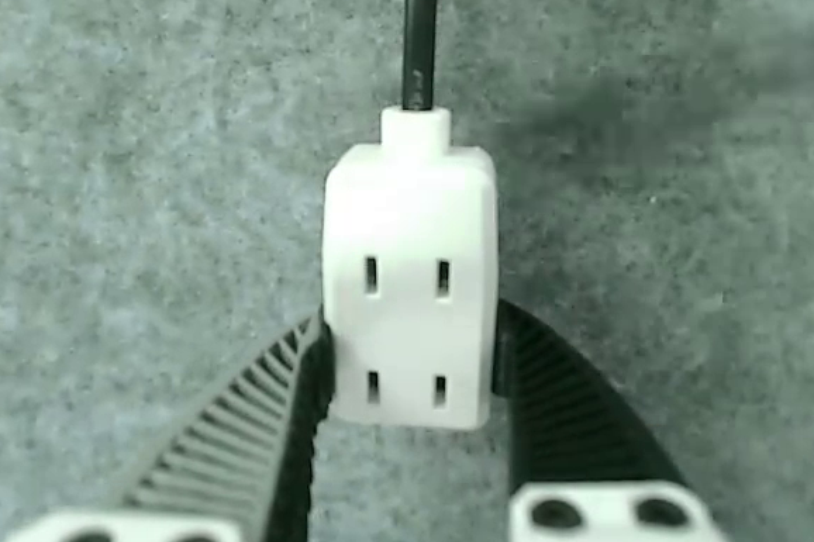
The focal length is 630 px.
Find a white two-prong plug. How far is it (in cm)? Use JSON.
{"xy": [411, 199], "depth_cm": 10.7}
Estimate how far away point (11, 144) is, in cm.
13.9
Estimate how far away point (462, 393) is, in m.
0.11
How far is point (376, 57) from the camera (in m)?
0.14
